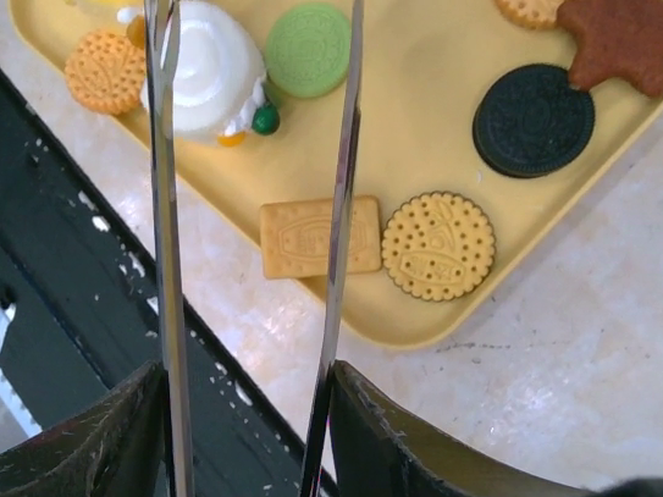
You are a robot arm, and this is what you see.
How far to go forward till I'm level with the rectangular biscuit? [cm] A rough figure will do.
11
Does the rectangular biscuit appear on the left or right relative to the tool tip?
right
